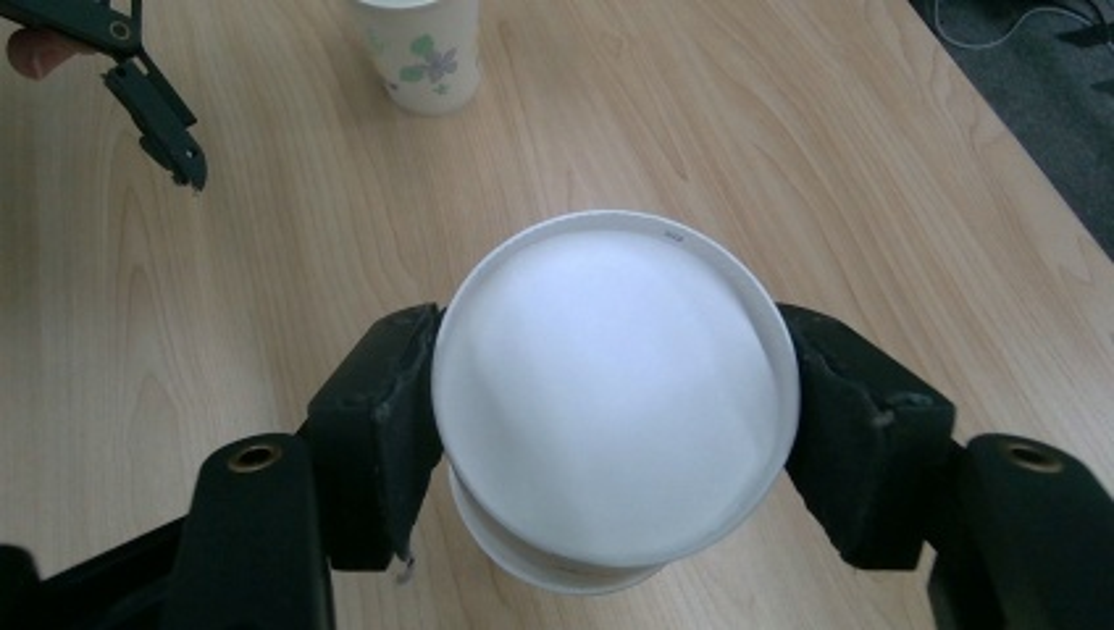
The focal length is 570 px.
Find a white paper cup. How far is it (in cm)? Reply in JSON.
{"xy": [616, 392], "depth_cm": 8.4}
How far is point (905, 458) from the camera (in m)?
0.069
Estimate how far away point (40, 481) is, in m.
0.247
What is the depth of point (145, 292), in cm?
27.9
